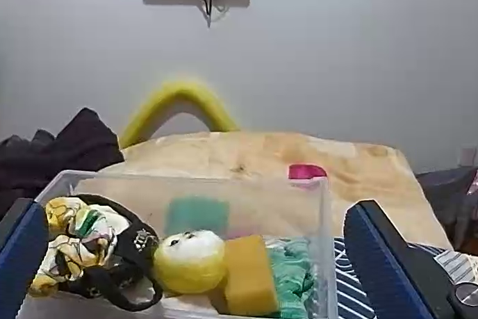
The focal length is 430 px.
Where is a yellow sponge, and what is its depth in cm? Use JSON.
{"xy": [251, 275], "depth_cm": 25.4}
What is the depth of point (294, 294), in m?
0.264
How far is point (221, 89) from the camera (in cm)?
169.8
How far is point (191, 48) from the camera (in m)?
1.675
